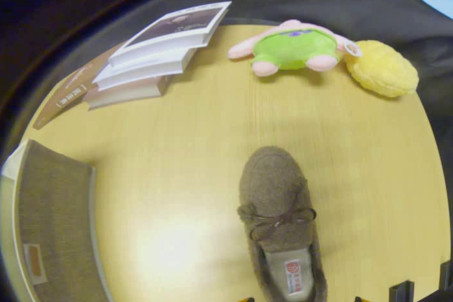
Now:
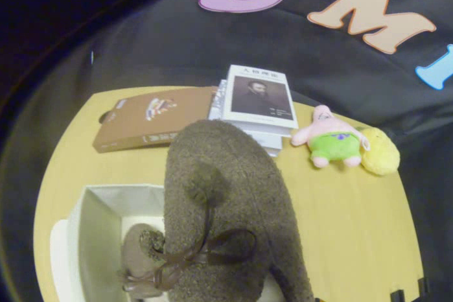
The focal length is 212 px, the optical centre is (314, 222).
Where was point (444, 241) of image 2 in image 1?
out of view
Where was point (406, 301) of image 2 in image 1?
[416, 298]
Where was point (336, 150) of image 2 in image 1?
[287, 50]
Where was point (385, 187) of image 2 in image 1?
[402, 119]
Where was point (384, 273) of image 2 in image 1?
[379, 256]
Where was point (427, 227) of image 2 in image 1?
out of view
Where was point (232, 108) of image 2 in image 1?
[131, 43]
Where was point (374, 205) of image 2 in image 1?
[374, 141]
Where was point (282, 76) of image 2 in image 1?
[225, 3]
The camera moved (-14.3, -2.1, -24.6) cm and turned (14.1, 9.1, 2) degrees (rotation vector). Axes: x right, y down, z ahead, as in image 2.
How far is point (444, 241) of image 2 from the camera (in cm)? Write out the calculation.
In image 1: out of view, so can't triangulate
Estimated depth ≈ 104.2 cm
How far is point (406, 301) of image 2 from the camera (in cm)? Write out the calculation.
In image 1: (416, 298)
Lens distortion: too large to triangulate
Estimated depth ≈ 60.1 cm
